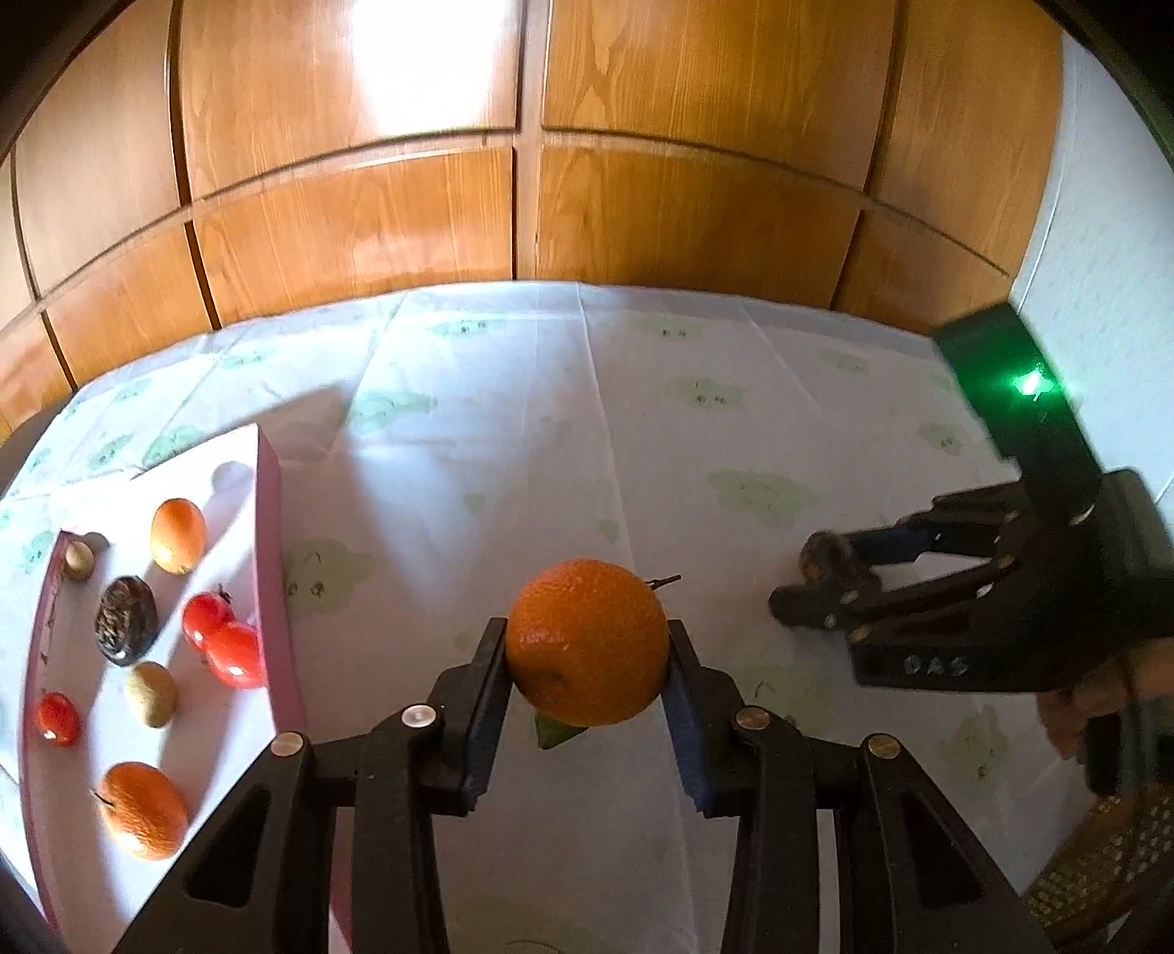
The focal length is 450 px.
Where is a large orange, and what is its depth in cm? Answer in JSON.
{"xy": [588, 627], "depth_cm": 9.5}
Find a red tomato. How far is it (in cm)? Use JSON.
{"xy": [230, 647], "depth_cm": 12.3}
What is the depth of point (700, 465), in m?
0.247
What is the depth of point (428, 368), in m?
0.289
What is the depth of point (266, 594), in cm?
14.2
